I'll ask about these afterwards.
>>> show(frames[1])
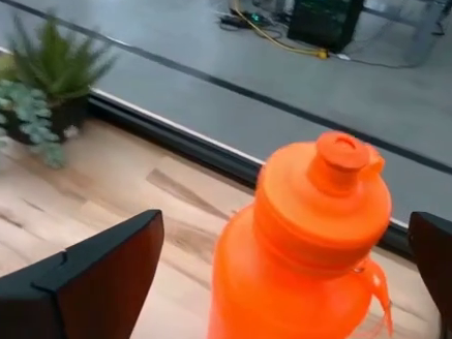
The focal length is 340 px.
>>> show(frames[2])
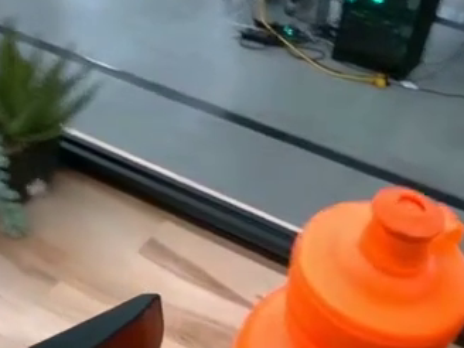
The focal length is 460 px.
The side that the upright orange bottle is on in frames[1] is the right.
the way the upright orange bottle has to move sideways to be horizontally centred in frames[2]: left.
